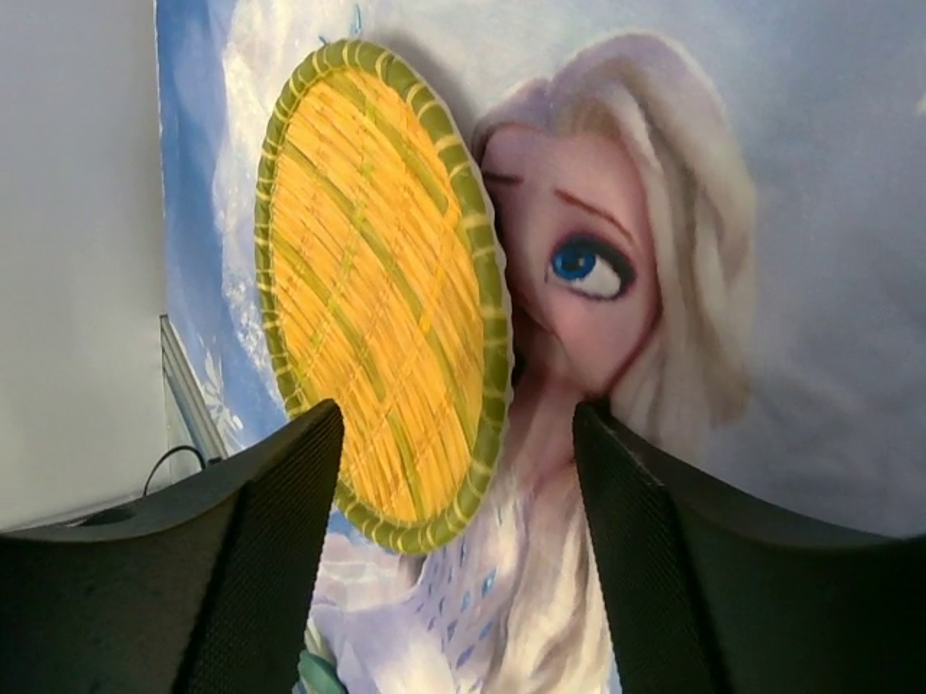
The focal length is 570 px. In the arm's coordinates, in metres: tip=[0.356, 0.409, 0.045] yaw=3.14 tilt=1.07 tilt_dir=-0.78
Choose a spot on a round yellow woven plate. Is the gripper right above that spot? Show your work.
Round yellow woven plate: at (384, 295)
Going straight down, the gripper lands at: (515, 400)
Error right in the image ~ -0.070 m
Error up in the image ~ 0.024 m
Image right, in the arm's axes = (cos(yaw), sin(yaw)) = (cos(3.14), sin(3.14)) = (-1.000, 0.002)
Image up, in the arm's axes = (-sin(yaw), cos(yaw)) = (-0.002, -1.000)
Move = error right * image right + error up * image up = -0.070 * (-1.000, 0.002) + 0.024 * (-0.002, -1.000) = (0.070, -0.024) m
Target = tip + move = (0.356, 0.409) + (0.070, -0.024) = (0.426, 0.385) m
Length of the move = sqrt(0.070**2 + (-0.024)**2) = 0.074 m
Lined up (within 0.02 m)? 0.074 >= 0.02, so no
